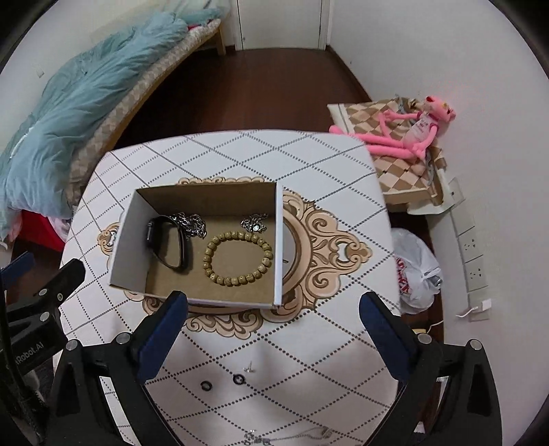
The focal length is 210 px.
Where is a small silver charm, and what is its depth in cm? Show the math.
Pixel: (254, 223)
Opposite edges: (241, 222), (264, 223)
Apparent size = √((264 - 241)² + (223 - 222)²) = 23 px
Physical size ≈ 2.8 cm
Distance from the camera = focal length × physical size / apparent size = 210 × 2.8 / 23 = 25.6 cm
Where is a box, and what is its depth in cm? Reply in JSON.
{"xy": [222, 205], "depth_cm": 24.3}
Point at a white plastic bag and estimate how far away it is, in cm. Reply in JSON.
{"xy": [418, 268], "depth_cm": 49.4}
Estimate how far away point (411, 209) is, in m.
0.547
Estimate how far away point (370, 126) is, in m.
0.642
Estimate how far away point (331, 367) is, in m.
0.192
